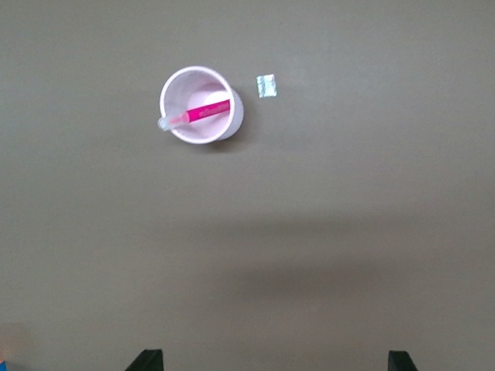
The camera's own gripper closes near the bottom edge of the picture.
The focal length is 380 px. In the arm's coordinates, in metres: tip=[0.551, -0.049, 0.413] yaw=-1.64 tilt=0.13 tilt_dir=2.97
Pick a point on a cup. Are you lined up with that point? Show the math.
Cup: pixel (192, 87)
Going straight down, the gripper lands at: (298, 197)
Gap right in the picture ≈ -0.138 m
Gap up in the picture ≈ 0.157 m
Picture right, in the arm's axes = (cos(yaw), sin(yaw)) = (cos(-1.64), sin(-1.64)) = (-0.069, -0.998)
Picture up, in the arm's axes = (-sin(yaw), cos(yaw)) = (0.998, -0.069)
Move = gap right · picture right + gap up · picture up = -0.138 · (-0.069, -0.998) + 0.157 · (0.998, -0.069) = (0.166, 0.127) m
New position = tip + move = (0.551, -0.049) + (0.166, 0.127) = (0.717, 0.078) m
Length of the move = √(0.166² + 0.127²) = 0.209 m
Lined up (within 0.02 m)? 0.209 ≥ 0.02, so no
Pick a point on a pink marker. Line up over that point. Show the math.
Pink marker: pixel (168, 123)
Going straight down, the gripper lands at: (298, 197)
Gap right in the picture ≈ -0.149 m
Gap up in the picture ≈ 0.110 m
Picture right, in the arm's axes = (cos(yaw), sin(yaw)) = (cos(-1.64), sin(-1.64)) = (-0.069, -0.998)
Picture up, in the arm's axes = (-sin(yaw), cos(yaw)) = (0.998, -0.069)
Move = gap right · picture right + gap up · picture up = -0.149 · (-0.069, -0.998) + 0.110 · (0.998, -0.069) = (0.120, 0.141) m
New position = tip + move = (0.551, -0.049) + (0.120, 0.141) = (0.671, 0.092) m
Length of the move = √(0.120² + 0.141²) = 0.185 m
Lined up already (within 0.02 m)? 0.185 ≥ 0.02, so no
